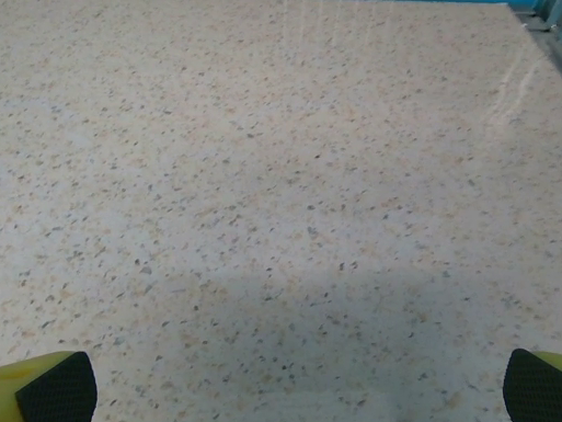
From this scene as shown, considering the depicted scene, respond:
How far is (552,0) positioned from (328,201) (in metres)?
0.36

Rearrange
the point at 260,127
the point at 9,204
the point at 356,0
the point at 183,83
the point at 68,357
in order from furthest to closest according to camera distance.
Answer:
1. the point at 356,0
2. the point at 183,83
3. the point at 260,127
4. the point at 9,204
5. the point at 68,357

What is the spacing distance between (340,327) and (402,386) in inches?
1.40

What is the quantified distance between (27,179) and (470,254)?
243 mm

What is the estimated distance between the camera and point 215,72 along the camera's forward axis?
1.011ft

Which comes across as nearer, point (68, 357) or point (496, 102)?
point (68, 357)

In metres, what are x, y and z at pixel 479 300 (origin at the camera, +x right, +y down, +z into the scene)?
(0.096, 0.043, 0.203)

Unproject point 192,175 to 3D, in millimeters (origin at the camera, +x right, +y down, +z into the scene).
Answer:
(-50, -20, 246)

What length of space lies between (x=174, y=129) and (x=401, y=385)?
0.634 ft

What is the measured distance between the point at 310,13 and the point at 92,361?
1.048ft

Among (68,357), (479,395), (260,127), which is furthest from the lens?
(260,127)

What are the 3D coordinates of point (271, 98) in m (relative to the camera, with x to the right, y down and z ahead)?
(-0.007, -0.077, 0.293)

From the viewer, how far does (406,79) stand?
0.31m

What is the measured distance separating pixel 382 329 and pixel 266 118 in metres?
0.15

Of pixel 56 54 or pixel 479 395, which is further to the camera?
pixel 56 54

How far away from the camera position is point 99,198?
23.3cm

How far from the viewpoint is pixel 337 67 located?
32.0 cm

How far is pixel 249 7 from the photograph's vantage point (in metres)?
0.37

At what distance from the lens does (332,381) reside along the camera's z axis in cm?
17.7

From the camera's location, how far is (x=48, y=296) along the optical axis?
19.7 cm

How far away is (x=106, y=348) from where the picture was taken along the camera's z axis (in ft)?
0.60

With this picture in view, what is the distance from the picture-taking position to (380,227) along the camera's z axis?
0.750 ft

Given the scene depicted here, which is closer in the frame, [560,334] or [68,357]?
[68,357]
